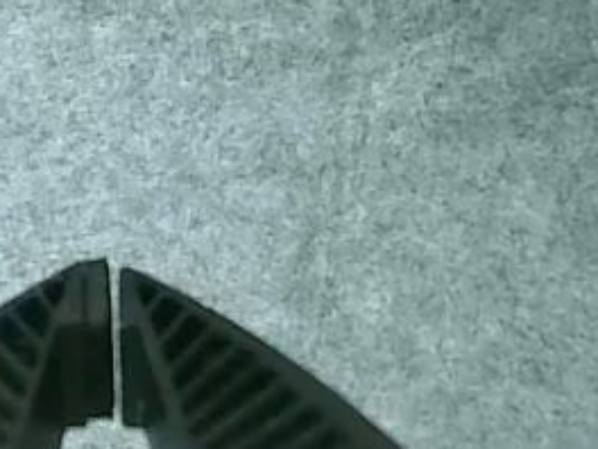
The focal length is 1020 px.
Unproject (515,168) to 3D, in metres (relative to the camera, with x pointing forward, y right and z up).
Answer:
(0.249, 0.050, 0.013)

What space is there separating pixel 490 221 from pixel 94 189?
98 millimetres

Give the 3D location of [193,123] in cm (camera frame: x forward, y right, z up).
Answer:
(25.4, -2.6, 2.5)

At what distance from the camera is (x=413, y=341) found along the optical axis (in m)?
0.259

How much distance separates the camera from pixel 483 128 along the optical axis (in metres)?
0.248

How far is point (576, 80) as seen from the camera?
0.802 ft

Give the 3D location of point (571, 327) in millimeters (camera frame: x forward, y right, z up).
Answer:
(255, 63, -23)

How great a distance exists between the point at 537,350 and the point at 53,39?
0.461 feet

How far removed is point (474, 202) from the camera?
25.2 centimetres

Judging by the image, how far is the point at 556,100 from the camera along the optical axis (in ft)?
0.806

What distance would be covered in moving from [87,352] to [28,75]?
0.499 feet

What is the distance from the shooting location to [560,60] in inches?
9.60

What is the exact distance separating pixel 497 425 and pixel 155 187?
0.101m

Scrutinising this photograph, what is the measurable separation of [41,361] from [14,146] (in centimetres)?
16.0

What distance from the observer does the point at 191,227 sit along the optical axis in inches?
10.23

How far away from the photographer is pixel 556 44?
24.3 centimetres

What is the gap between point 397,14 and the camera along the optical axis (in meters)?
0.245

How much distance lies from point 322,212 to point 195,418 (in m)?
0.154
